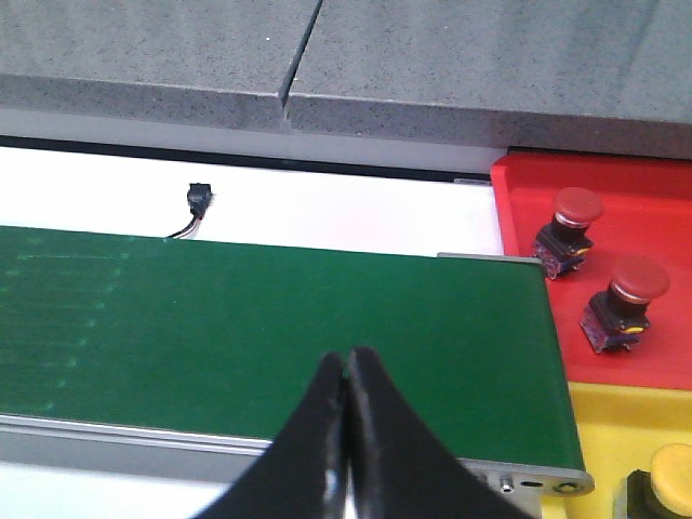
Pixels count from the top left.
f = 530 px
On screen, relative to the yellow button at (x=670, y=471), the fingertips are higher.
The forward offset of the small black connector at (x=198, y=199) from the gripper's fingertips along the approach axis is 40.3 cm.
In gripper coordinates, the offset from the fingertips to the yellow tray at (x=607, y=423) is 18.0 cm right, 17.6 cm down and 21.1 cm forward.
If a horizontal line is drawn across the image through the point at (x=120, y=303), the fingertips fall below it.
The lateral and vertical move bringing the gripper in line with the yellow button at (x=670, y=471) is 16.8 cm right and 13.7 cm down.
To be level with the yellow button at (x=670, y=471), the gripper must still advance 12.4 cm.
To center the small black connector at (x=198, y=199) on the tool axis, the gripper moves 14.6 cm left and 6.8 cm down.
